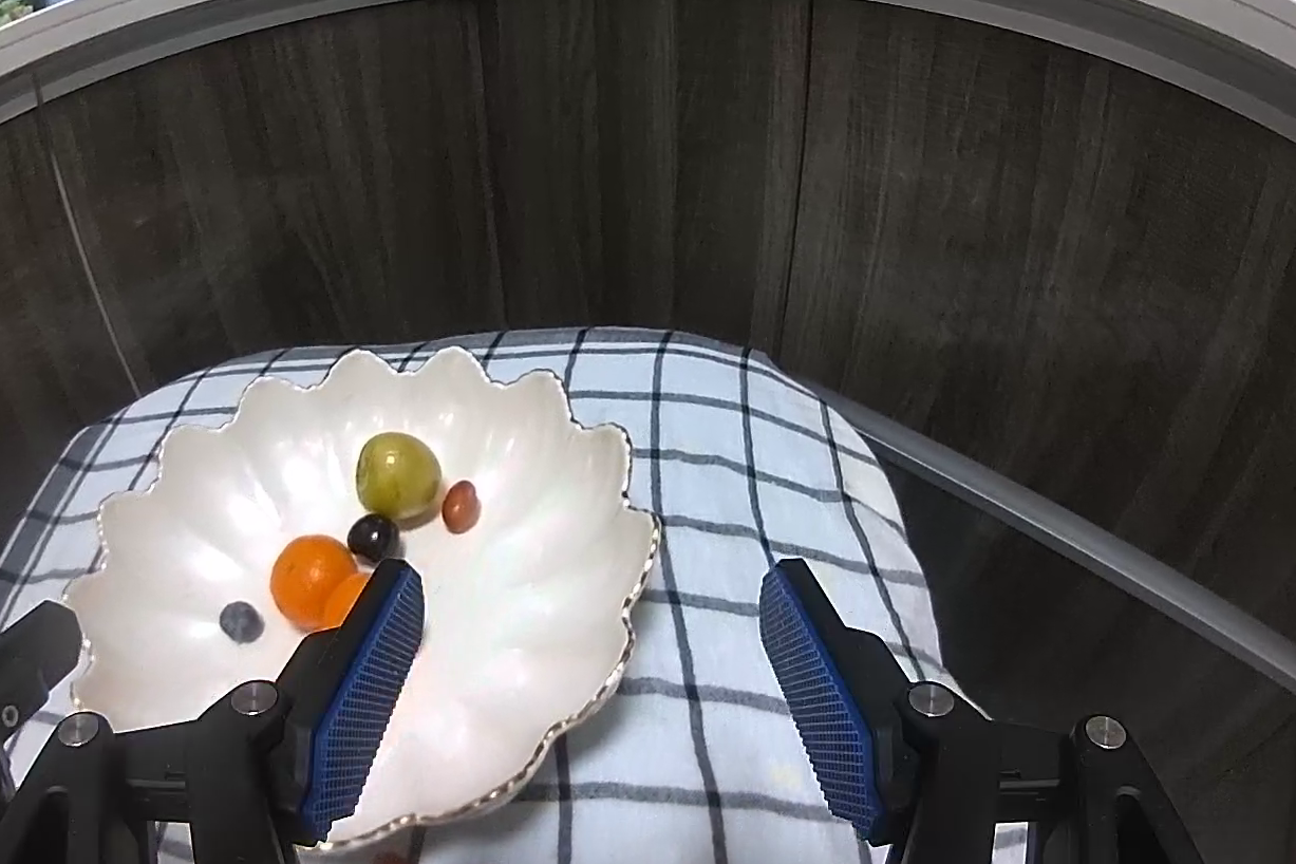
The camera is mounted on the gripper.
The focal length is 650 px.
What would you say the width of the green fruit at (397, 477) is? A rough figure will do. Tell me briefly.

Probably around 5 cm.

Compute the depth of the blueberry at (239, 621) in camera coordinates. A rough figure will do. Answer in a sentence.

The depth is 28 cm.

